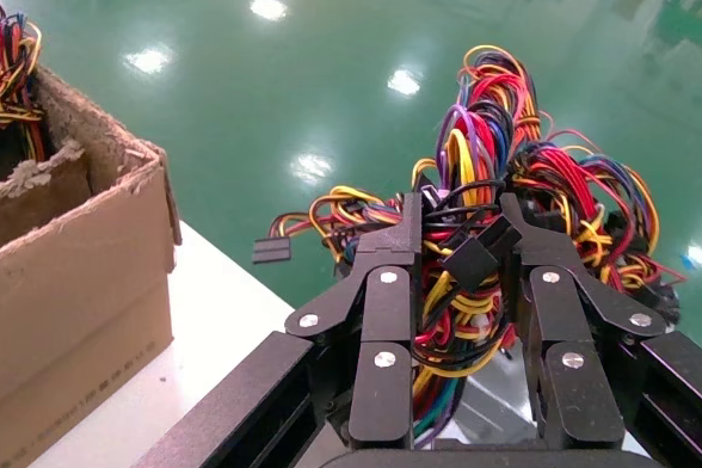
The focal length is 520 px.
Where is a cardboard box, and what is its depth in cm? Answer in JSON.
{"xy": [48, 258], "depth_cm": 33.2}
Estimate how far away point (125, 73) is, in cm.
177.1
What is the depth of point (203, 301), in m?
0.598
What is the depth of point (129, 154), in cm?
38.7
